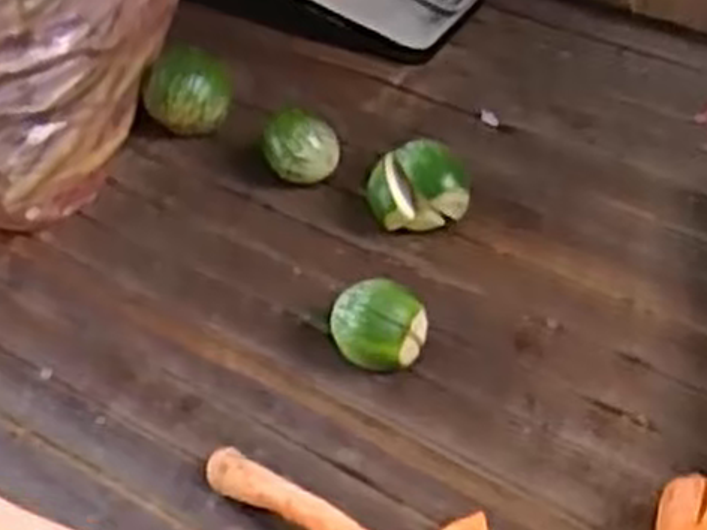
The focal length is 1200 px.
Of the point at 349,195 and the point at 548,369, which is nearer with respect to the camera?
the point at 548,369

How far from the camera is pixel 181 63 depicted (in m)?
0.617

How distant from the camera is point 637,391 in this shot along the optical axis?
0.493 meters

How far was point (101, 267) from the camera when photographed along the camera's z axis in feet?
1.872

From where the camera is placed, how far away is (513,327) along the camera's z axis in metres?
0.522

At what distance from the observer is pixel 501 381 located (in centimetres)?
50.2

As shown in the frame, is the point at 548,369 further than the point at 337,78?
No

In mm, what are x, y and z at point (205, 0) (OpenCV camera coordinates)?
(-88, -157, 710)

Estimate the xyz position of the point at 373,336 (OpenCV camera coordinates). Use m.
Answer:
(0.008, 0.029, 0.488)

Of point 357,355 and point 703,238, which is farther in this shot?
point 703,238

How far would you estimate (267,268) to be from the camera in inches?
22.27

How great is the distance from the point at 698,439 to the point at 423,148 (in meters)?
0.183

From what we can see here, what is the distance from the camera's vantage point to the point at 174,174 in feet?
2.025

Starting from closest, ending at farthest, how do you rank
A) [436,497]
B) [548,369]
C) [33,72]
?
[436,497]
[548,369]
[33,72]

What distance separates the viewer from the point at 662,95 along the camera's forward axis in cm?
62.8

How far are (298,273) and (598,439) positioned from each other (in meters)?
0.163

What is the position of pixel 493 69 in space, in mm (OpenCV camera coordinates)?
(77, -107, 652)

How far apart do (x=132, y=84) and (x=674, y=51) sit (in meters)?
0.291

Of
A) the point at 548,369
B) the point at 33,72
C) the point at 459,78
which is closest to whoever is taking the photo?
the point at 548,369

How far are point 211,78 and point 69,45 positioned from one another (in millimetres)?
79

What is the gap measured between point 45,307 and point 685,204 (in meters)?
0.304

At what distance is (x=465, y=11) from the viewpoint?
676 millimetres

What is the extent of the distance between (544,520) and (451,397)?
0.231 ft
